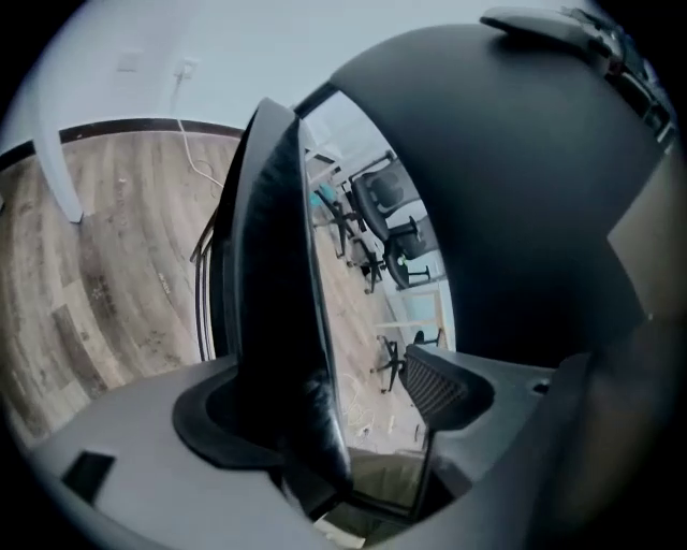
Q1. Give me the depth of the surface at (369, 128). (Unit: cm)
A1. Approximately 82.3cm.

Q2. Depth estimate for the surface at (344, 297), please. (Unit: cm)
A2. 143.8cm.

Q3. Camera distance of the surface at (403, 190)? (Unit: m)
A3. Roughly 1.418m from the viewpoint.

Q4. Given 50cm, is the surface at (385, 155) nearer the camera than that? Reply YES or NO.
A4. NO

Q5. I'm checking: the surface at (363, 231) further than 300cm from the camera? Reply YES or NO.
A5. NO

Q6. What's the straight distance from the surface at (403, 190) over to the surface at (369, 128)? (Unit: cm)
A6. Best guess: 73.6cm.

